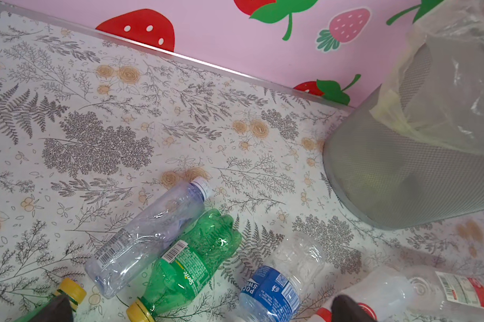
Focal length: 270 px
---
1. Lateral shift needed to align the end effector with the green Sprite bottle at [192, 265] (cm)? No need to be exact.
1 to the left
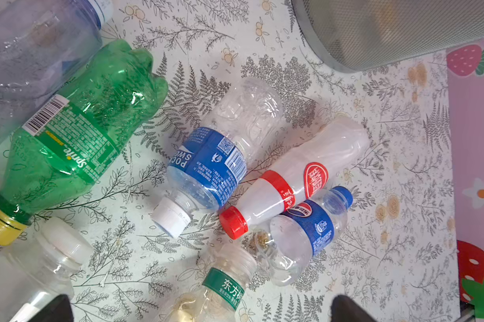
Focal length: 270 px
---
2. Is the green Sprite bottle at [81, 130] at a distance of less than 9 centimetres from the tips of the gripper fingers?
No.
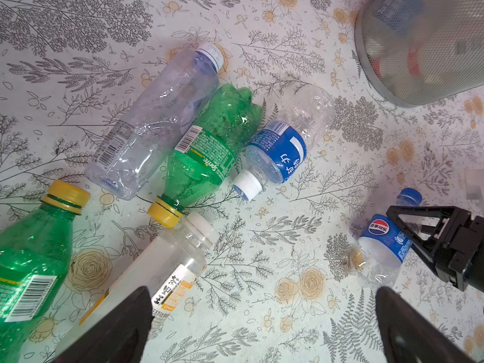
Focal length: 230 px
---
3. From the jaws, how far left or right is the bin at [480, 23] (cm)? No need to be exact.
27 to the right
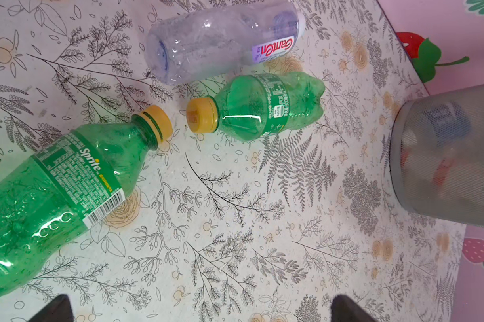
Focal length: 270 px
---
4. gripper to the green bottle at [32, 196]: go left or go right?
left
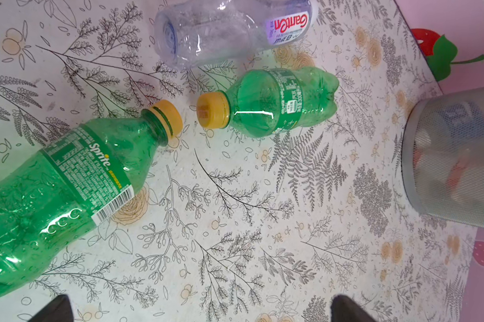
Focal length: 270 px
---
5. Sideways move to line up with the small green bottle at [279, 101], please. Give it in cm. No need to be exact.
7 to the right
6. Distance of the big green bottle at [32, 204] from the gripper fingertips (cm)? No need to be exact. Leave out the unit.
11
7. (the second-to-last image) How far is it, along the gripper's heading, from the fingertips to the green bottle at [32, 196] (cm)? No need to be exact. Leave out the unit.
7
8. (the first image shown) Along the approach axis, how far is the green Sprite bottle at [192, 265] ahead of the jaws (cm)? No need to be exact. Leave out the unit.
16
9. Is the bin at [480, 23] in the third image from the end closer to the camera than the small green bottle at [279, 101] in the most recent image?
No.
